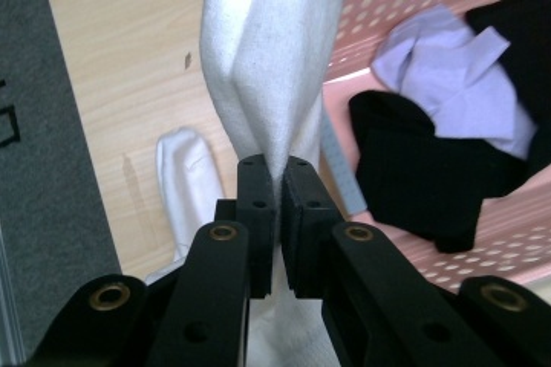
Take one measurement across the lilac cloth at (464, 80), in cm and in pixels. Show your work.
Real span ≈ 13.8 cm
Opposite edges: (404, 22), (529, 143)
Apparent span = √((529 - 404)² + (143 - 22)²) = 174 px
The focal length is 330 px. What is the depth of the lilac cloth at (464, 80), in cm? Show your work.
Depth = focal length × real span / apparent span = 330 × 13.8 / 174 = 26.2 cm
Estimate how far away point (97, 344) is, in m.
0.051
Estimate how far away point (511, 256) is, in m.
0.214
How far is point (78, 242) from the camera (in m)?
0.952
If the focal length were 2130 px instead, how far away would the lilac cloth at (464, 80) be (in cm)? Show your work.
Depth = focal length × real span / apparent span = 2130 × 13.8 / 174 = 168.9 cm
